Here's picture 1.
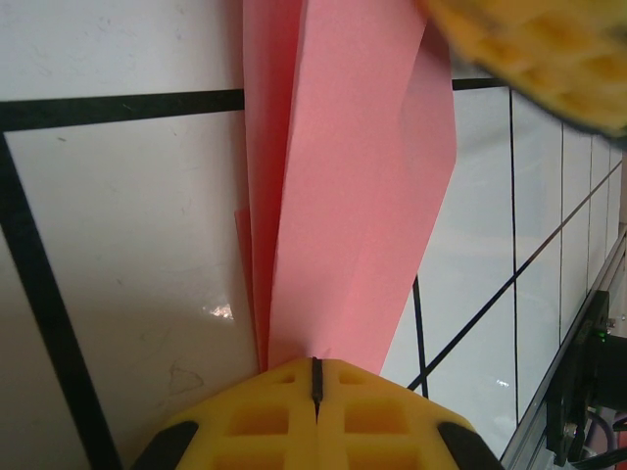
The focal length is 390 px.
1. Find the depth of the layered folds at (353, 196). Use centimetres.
9.4 centimetres
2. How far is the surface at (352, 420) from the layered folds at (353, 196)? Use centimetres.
4.9 centimetres
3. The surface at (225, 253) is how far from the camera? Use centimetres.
7.8 centimetres
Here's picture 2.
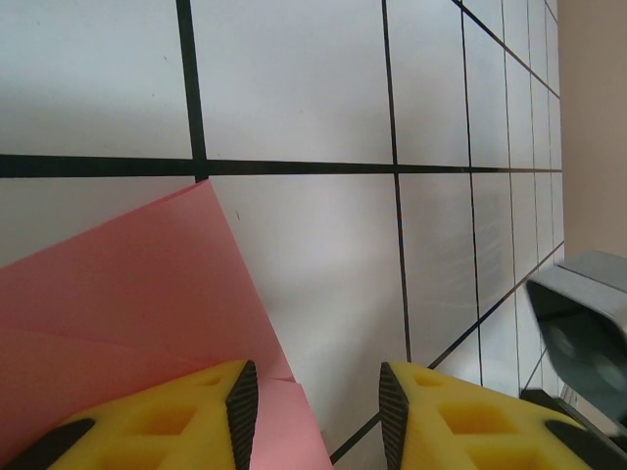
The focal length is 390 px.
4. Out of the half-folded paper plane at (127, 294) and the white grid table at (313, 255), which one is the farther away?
The white grid table
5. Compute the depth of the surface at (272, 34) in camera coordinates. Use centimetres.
11.3 centimetres
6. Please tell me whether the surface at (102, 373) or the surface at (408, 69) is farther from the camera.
The surface at (408, 69)
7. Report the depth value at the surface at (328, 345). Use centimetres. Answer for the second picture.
13.2 centimetres
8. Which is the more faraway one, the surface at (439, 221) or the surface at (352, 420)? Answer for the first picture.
The surface at (439, 221)
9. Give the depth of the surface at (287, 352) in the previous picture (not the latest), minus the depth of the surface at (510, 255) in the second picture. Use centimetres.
-23.2 centimetres
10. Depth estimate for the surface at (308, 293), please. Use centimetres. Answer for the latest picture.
12.4 centimetres
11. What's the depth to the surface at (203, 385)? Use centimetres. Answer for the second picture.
7.8 centimetres
